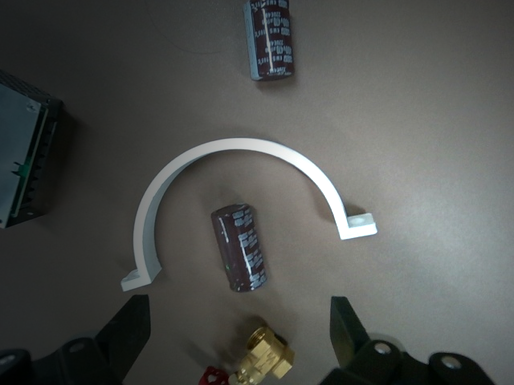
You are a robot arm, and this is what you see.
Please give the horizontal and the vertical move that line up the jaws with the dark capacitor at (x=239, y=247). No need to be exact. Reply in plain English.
0 cm to the left and 2 cm up in the gripper frame.
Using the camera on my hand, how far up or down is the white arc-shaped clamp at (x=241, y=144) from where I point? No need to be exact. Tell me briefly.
Around 9 cm up, I think.
